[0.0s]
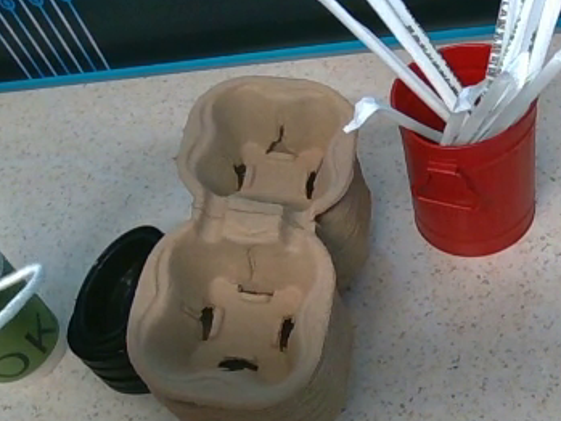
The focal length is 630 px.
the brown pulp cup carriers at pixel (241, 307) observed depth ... 15in.
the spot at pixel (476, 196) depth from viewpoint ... 15in.
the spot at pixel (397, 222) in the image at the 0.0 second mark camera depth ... 19in.
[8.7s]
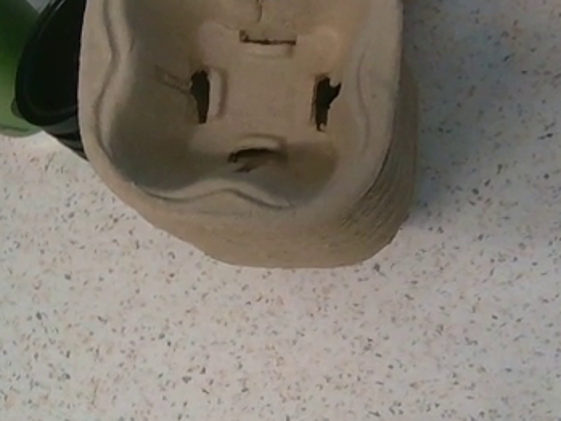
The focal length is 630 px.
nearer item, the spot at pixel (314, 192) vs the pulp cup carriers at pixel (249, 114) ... The spot at pixel (314, 192).
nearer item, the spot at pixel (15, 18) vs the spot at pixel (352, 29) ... The spot at pixel (352, 29).
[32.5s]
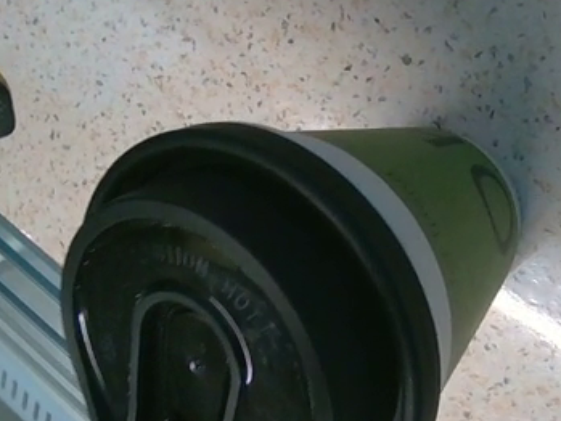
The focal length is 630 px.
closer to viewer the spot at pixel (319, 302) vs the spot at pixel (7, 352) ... The spot at pixel (319, 302).
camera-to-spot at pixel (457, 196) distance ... 6in.
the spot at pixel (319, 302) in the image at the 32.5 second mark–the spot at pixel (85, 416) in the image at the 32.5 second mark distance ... 13in.
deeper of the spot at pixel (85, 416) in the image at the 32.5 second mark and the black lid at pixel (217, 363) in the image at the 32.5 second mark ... The spot at pixel (85, 416) in the image at the 32.5 second mark.
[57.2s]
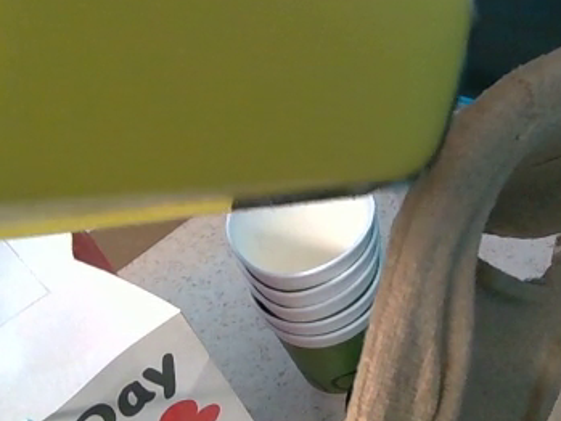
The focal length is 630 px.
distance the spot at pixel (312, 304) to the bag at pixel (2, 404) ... 7in.
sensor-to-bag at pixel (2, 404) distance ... 13in.
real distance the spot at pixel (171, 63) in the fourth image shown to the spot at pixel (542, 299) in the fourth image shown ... 3in.
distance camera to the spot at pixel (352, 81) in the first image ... 24in.
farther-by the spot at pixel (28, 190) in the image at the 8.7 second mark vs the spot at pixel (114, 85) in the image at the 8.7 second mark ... 6in.
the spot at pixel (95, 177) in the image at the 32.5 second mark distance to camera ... 13in.
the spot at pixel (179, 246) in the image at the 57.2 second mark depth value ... 24in.
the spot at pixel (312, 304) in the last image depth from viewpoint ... 14in.
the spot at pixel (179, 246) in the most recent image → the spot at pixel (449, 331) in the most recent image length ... 22in.
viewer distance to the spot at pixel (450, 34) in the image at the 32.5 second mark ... 8in.
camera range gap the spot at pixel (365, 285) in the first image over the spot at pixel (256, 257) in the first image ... 4in.
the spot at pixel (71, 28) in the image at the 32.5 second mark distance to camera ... 12in.
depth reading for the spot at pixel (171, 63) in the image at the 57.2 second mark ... 2in.
